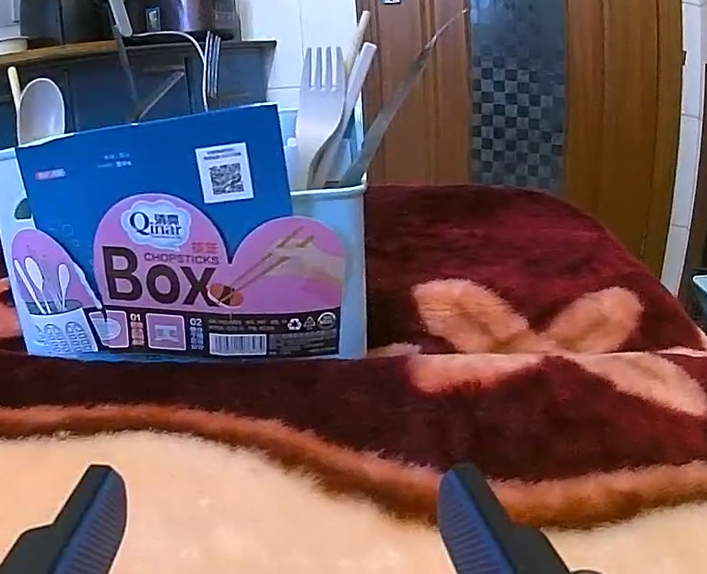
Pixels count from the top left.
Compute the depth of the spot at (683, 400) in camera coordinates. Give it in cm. 21.7cm
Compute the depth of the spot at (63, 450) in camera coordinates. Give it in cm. 19.1cm
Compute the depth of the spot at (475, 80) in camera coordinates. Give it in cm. 139.4cm
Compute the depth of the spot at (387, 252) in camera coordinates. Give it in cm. 38.5cm
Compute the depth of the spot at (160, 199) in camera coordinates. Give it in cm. 22.1cm
